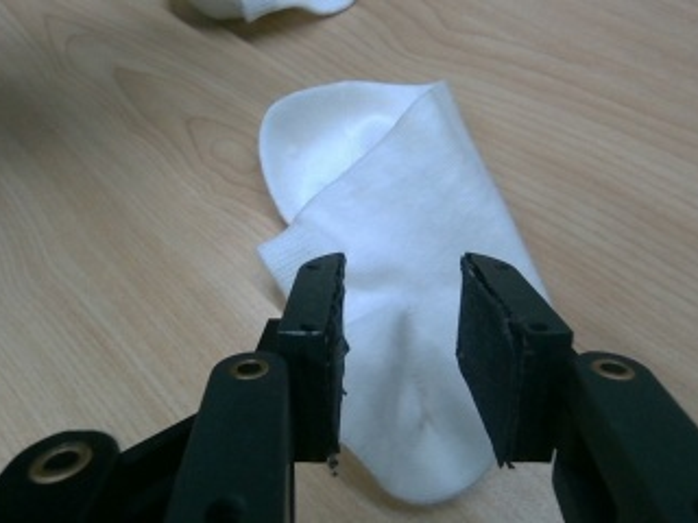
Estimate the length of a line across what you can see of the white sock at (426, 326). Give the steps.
Real size ~ 13.7 cm
Endpoints: (322, 88), (488, 468)
Apparent size = sqrt((488 - 322)**2 + (468 - 88)**2) = 415 px
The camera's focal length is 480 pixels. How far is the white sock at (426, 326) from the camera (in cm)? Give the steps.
Depth = focal length * real size / apparent size = 480 * 13.7 / 415 = 15.8 cm
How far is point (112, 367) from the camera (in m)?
0.14
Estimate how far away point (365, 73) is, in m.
0.21
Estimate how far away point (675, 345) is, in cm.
13.7
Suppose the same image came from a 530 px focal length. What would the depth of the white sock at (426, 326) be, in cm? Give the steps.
Depth = focal length * real size / apparent size = 530 * 13.7 / 415 = 17.5 cm
